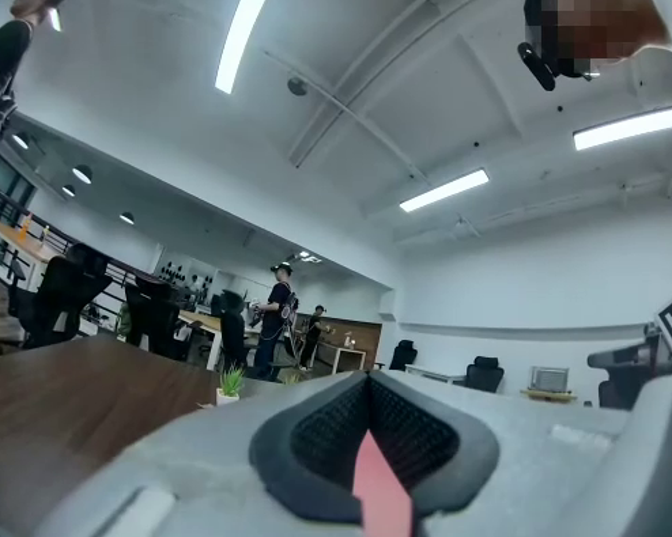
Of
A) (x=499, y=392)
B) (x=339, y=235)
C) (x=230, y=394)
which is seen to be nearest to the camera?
(x=230, y=394)

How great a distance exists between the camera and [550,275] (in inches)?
69.70

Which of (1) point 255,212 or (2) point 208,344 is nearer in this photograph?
(1) point 255,212

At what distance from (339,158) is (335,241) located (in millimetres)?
1295

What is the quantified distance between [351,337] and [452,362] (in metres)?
2.505

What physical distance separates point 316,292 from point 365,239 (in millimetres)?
3054

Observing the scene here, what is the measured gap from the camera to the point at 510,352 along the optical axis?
6.512ft

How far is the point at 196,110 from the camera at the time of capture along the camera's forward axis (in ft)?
7.409

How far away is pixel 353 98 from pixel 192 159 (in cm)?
215.9

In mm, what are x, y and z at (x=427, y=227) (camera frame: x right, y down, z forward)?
(1601, -724, 3331)

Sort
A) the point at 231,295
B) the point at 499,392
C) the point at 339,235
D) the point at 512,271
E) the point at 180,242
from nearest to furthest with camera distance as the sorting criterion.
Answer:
1. the point at 231,295
2. the point at 499,392
3. the point at 512,271
4. the point at 339,235
5. the point at 180,242

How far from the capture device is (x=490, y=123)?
1.570 metres

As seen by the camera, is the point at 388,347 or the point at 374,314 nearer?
the point at 388,347

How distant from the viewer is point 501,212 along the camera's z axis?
226.3 centimetres

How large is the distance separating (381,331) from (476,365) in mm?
1980

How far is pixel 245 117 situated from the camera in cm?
252.1

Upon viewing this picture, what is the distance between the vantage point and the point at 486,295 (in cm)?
247.2

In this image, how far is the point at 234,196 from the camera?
2579 mm

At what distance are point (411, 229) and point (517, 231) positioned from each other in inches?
72.48

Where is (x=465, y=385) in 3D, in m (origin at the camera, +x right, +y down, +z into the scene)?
(1.635, 1.531, 2.117)

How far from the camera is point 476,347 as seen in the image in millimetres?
2415

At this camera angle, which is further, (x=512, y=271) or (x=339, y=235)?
(x=339, y=235)

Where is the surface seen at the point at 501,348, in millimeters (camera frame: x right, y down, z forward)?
(2168, 1090, 2114)
